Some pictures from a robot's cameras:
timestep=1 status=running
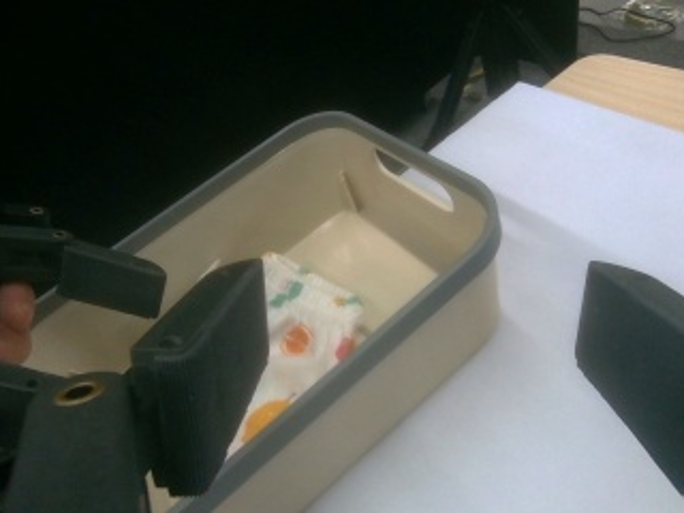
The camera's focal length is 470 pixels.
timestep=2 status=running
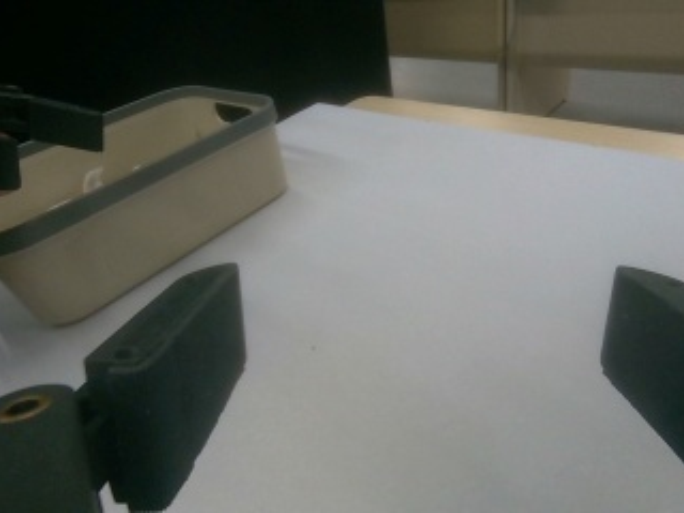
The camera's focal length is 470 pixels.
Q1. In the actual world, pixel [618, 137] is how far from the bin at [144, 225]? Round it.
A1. Roughly 48 centimetres.

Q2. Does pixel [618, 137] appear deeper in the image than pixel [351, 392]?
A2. yes

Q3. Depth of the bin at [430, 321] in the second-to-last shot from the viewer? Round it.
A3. I'd estimate 22 centimetres.

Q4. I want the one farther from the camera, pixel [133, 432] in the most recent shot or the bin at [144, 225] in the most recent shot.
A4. Farther: the bin at [144, 225] in the most recent shot

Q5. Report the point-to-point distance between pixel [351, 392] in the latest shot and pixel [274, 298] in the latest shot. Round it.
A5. Close to 11 centimetres.

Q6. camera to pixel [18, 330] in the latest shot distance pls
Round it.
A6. I'd estimate 38 centimetres.

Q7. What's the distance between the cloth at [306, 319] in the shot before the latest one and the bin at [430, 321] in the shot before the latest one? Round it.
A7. Close to 10 centimetres.

